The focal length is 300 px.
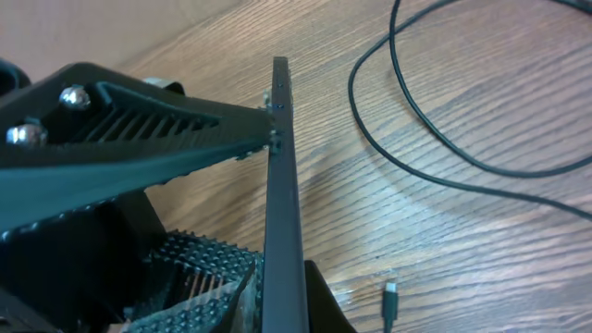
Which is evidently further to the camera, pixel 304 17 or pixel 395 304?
pixel 304 17

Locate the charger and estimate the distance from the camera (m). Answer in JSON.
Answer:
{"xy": [352, 92], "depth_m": 0.317}

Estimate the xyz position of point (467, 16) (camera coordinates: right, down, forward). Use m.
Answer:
(0.179, -0.153, 0.305)

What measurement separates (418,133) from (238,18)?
0.941ft

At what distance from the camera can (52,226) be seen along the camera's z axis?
10.0 centimetres

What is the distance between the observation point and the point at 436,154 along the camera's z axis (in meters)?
0.271

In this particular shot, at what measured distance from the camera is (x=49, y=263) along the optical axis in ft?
0.322

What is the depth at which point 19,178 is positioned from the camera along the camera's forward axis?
0.067 metres

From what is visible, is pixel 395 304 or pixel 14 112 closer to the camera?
pixel 14 112

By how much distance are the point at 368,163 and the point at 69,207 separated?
248 mm

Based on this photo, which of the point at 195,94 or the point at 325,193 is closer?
the point at 325,193

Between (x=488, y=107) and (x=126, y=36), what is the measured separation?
45.7 centimetres

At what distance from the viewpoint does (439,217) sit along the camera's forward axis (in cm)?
25.3

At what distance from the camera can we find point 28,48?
0.397m

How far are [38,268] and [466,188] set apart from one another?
0.278 metres

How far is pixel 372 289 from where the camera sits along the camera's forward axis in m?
0.251

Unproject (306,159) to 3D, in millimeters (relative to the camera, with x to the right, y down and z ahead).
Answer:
(14, -6, 309)

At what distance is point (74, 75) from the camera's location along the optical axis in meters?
0.094
